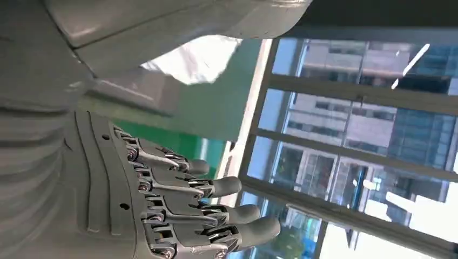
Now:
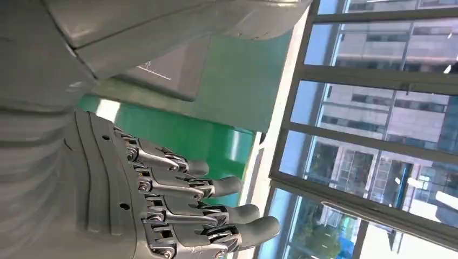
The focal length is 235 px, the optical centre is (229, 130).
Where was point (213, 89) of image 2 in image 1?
[189, 104]
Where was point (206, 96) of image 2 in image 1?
[182, 111]
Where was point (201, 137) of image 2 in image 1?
[176, 147]
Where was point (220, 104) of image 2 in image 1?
[195, 117]
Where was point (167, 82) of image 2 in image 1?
[149, 101]
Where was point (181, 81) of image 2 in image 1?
[161, 100]
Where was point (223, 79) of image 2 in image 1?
[199, 94]
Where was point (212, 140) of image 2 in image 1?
[186, 150]
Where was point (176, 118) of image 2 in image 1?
[154, 131]
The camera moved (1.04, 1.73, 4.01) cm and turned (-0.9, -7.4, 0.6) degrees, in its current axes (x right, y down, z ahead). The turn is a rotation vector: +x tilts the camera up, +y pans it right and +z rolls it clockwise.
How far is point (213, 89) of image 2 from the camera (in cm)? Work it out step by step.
Match in image 1: (189, 104)
Lens distortion: small
With the camera's turn undone = (189, 104) rotated by (0.9, 7.4, -0.6) degrees = (219, 101)
Disparity in y = 101 - 89 = 12 px
Pixels from centre = 101 - 130 = -29 px
Depth = (focal length * move down - pixels from centre * move ahead) / disparity = (235 * 1.73 - (-29) * 4.01) / 12 = (406.55 - (-116.29)) / 12 = 522.84 / 12 = 43.6 cm
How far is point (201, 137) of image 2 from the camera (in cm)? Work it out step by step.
Match in image 1: (176, 147)
Lens distortion: small
With the camera's turn undone = (176, 147) rotated by (0.9, 7.4, -0.6) degrees = (207, 143)
Disparity in x = 207 - 201 = 6 px, too small to triangulate
Depth ≈ 49.9 cm
